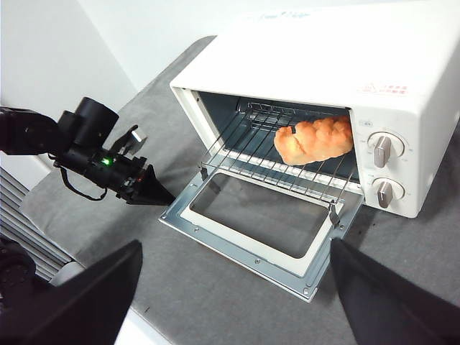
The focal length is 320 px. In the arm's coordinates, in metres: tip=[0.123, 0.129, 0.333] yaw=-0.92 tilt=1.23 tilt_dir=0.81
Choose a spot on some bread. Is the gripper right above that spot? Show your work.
Bread: pixel (325, 139)
Going straight down, the gripper lands: below the picture
Gap right in the picture ≈ 0.048 m
Gap up in the picture ≈ 0.275 m
Picture right, in the arm's axes = (cos(yaw), sin(yaw)) = (cos(-0.92), sin(-0.92)) = (0.606, -0.796)
Picture up, in the arm's axes = (-sin(yaw), cos(yaw)) = (0.796, 0.606)
Move = gap right · picture right + gap up · picture up = 0.048 · (0.606, -0.796) + 0.275 · (0.796, 0.606) = (0.248, 0.128) m
Target = tip + move = (0.123, 0.129) + (0.248, 0.128) = (0.371, 0.257) m
Length of the move = √(0.248² + 0.128²) = 0.279 m
Lined up (within 0.02 m)? 0.279 ≥ 0.02, so no
